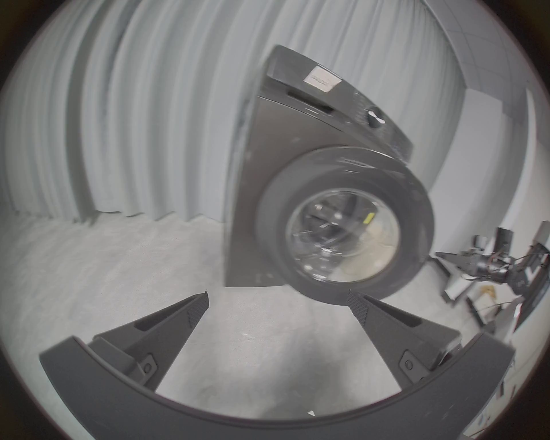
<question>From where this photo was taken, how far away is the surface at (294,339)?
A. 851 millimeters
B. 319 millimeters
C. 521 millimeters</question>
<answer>C</answer>
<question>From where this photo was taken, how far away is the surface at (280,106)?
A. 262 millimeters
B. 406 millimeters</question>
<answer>A</answer>
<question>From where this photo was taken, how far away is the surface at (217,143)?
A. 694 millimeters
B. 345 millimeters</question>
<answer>A</answer>
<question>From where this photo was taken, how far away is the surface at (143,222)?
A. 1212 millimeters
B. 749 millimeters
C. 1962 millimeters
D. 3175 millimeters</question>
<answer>B</answer>
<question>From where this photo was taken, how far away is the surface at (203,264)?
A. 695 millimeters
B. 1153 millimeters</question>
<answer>A</answer>
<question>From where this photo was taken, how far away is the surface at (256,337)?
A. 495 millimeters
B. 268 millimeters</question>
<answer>A</answer>
